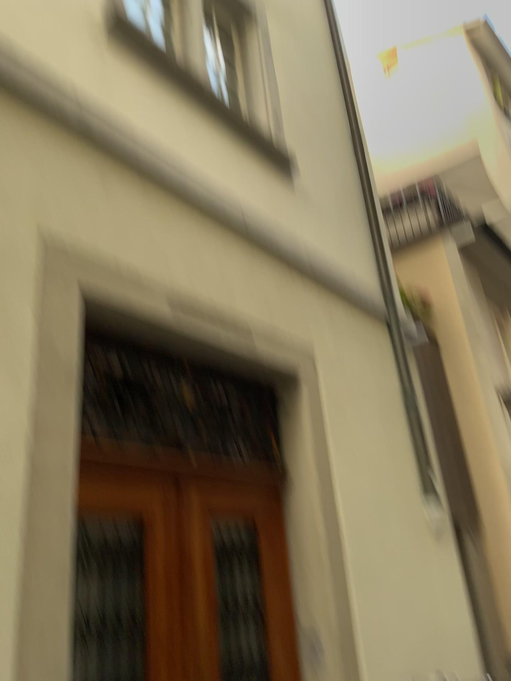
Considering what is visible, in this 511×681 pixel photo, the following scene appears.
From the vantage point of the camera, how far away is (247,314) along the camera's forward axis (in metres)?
3.28

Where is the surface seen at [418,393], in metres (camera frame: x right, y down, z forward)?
(1.39, 0.47, 4.91)

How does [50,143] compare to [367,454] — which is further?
[367,454]

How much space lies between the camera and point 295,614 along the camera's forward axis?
317 cm

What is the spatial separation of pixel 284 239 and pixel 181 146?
1000 millimetres

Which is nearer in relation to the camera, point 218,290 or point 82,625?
point 82,625

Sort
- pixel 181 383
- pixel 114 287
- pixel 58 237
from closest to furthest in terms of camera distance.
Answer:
pixel 58 237, pixel 114 287, pixel 181 383

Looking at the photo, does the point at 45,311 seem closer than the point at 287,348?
Yes

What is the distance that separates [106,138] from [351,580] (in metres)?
2.71

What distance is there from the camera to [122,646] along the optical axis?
2.37 m

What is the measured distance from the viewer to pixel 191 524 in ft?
9.32

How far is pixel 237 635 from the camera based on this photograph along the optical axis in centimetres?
292

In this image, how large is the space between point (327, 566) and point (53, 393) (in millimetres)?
1934

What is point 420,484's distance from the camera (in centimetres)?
445

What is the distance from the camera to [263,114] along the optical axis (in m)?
4.54

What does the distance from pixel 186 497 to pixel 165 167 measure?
1727 mm

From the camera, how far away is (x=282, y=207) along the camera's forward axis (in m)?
4.11

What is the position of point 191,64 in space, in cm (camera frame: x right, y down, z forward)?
(-46, -195, 405)

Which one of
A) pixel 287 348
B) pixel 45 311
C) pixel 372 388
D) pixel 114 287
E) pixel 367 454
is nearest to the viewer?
pixel 45 311

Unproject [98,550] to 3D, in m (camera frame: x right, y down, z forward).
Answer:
(-0.68, 0.91, 2.44)

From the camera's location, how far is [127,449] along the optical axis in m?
2.58

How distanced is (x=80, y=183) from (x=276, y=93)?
2894 millimetres

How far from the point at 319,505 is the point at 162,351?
130 centimetres
